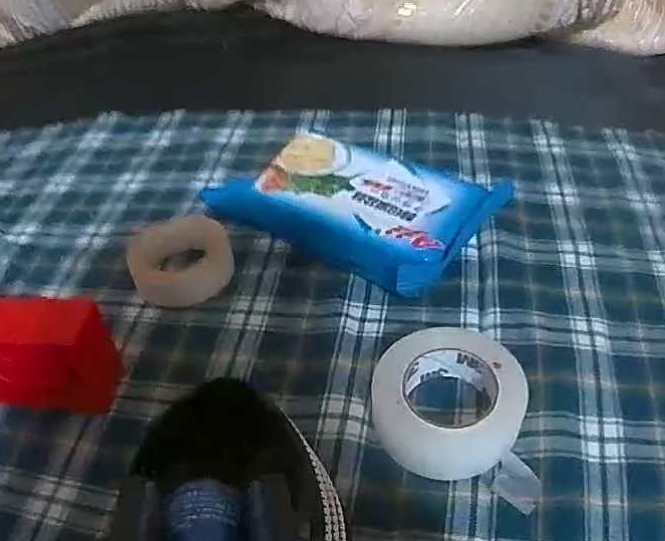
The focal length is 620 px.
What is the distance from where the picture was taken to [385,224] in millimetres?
203

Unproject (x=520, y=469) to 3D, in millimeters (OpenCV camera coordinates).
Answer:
(52, 51, 155)

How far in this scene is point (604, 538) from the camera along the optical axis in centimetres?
13.9

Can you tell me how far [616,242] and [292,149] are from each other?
5.17 inches

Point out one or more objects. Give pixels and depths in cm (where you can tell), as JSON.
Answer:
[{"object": "white tape roll", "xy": [450, 401], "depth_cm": 17.4}, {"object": "blue wipes packet", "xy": [360, 211], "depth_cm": 20.9}, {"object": "black striped band", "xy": [310, 467]}, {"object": "beige tape ring", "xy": [182, 258]}]

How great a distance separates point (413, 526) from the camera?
14.6cm

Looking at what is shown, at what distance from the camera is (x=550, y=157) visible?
0.879ft

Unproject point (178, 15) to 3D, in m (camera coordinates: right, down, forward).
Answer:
(-0.101, -0.182, 0.401)

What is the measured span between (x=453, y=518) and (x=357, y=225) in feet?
0.321

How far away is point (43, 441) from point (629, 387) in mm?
182

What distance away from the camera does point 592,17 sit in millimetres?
334

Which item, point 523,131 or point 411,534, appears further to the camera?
point 523,131

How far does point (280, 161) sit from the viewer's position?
23.4 centimetres

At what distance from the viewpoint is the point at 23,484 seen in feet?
0.518

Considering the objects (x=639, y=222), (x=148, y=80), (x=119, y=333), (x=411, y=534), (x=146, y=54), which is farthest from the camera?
(x=146, y=54)

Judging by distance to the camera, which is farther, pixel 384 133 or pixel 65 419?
pixel 384 133

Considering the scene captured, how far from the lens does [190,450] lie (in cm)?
14.1

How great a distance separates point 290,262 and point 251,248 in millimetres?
18
